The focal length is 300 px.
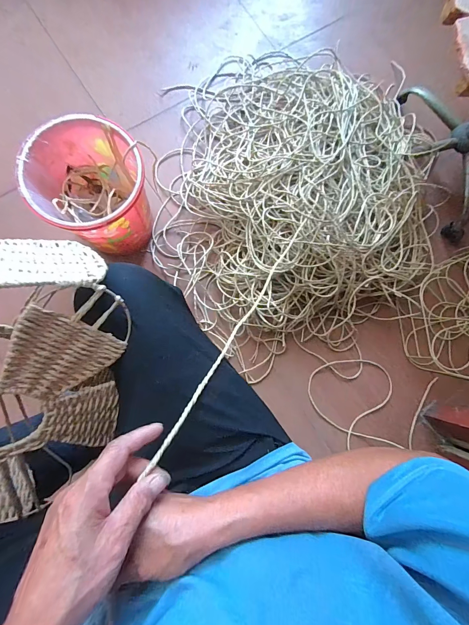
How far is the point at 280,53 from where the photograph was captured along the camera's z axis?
0.954 meters

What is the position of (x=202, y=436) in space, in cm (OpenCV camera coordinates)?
(-3.9, 15.0, 36.2)

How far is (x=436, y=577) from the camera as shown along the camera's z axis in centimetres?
20.1

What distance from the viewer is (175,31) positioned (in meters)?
0.948

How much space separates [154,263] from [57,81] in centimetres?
70.4

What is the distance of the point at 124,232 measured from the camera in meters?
0.699

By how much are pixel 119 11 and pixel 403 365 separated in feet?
4.536

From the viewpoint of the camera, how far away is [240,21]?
0.970 m

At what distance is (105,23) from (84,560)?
1.318m

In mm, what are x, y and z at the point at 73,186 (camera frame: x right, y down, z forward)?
(-390, -305, 726)

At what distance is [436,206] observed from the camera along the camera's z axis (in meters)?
0.873

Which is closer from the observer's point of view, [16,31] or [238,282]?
[238,282]

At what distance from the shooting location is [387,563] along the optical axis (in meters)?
0.231

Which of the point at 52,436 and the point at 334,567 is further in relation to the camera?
the point at 52,436

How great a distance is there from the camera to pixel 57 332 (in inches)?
12.09

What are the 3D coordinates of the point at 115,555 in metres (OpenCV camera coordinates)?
(-0.097, 0.198, 0.243)

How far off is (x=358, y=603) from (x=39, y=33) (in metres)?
1.452

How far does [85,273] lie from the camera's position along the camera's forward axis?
0.316 meters

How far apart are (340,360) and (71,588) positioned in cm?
75.8

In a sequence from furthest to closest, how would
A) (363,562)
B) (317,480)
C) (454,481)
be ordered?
(317,480) > (454,481) > (363,562)

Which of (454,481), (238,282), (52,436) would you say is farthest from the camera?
(238,282)

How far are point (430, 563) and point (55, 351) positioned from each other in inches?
14.69
